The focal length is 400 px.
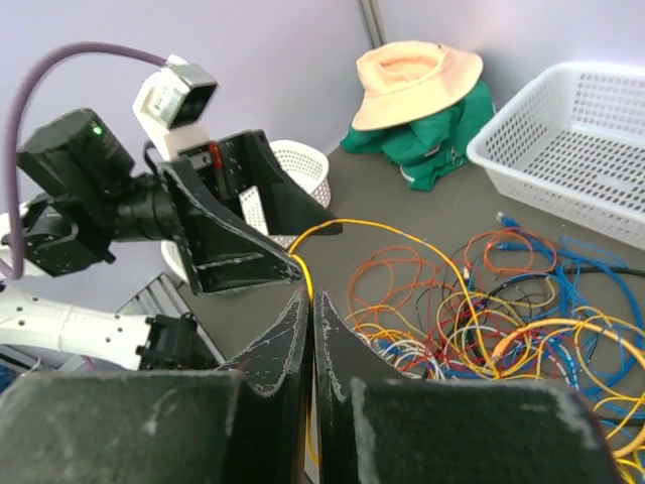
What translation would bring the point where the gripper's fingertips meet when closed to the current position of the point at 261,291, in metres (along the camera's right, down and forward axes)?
(-0.109, 0.066, 0.586)

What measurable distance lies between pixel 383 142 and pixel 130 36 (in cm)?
48.3

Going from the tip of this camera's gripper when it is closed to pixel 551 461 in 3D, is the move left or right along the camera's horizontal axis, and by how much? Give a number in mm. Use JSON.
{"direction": "right", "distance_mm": 21}

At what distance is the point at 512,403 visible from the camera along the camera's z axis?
0.107 ft

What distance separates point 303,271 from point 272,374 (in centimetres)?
20.6

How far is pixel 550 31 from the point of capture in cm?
64.5

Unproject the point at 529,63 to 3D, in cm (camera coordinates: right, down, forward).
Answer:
(37.7, -33.2, 71.1)

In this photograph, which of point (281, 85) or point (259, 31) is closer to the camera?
point (259, 31)

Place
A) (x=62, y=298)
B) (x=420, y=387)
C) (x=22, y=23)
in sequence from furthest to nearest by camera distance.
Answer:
1. (x=62, y=298)
2. (x=22, y=23)
3. (x=420, y=387)

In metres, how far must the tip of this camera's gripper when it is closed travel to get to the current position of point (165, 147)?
0.204

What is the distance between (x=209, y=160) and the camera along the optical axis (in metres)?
0.317

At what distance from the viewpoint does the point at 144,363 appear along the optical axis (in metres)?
0.532

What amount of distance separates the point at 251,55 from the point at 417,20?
362mm

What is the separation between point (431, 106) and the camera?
2.209 ft

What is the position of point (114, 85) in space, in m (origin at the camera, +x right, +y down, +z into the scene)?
(-0.357, -0.275, 0.671)

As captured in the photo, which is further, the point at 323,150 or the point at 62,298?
the point at 323,150

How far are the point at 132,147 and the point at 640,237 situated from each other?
2.662 feet

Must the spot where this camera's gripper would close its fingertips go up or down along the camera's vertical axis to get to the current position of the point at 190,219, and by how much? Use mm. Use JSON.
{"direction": "up", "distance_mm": 38}

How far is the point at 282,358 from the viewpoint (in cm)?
8.4

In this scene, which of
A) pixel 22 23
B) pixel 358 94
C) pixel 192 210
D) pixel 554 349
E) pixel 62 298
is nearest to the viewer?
pixel 192 210

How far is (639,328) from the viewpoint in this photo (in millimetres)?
463

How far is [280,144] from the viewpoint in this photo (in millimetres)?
870

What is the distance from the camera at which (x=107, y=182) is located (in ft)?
1.015

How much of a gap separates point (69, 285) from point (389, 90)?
2.348 feet

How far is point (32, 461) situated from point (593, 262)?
637 millimetres

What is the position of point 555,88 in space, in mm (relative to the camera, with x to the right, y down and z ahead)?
(397, -268, 665)

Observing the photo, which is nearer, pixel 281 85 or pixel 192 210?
pixel 192 210
